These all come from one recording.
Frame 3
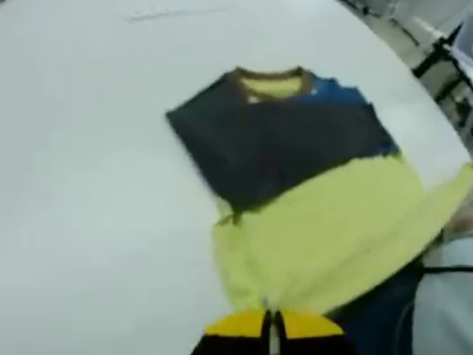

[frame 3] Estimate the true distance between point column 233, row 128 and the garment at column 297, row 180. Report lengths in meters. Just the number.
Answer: 0.099
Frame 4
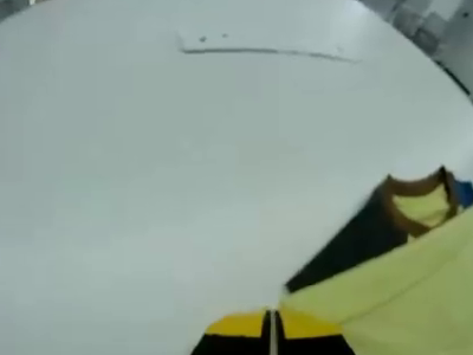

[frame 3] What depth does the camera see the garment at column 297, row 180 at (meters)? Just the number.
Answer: 0.288
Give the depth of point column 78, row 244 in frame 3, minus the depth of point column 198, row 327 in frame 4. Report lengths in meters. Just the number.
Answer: 0.081
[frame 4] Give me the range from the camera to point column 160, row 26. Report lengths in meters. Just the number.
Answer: 0.324
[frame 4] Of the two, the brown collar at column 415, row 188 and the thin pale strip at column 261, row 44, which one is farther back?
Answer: thin pale strip
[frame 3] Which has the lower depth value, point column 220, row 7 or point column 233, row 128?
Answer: point column 233, row 128
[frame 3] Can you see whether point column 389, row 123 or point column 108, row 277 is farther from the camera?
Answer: point column 389, row 123
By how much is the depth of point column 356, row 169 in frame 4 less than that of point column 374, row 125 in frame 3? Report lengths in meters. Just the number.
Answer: 0.163
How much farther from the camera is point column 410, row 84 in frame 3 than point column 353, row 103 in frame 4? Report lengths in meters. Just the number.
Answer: 0.265
